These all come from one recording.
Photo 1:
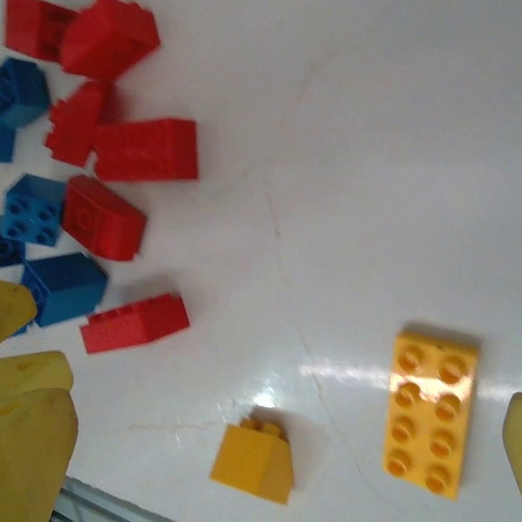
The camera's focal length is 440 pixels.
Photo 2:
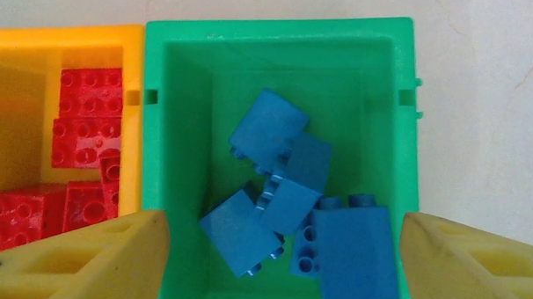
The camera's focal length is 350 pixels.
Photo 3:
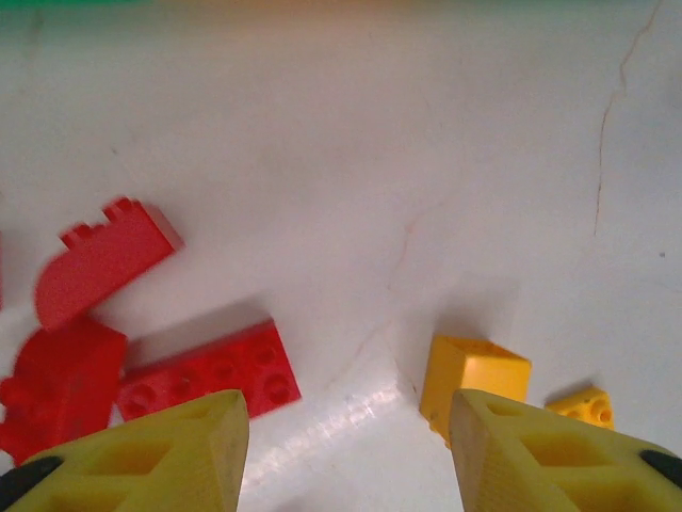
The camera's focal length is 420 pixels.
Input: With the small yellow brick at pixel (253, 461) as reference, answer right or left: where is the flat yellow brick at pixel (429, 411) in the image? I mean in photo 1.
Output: right
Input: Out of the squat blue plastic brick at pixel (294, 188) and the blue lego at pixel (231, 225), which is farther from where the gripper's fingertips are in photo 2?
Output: the blue lego
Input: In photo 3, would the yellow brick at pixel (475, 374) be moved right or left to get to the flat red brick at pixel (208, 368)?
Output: left
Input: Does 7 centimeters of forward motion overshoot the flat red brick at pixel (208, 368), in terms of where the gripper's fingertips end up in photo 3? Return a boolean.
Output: true
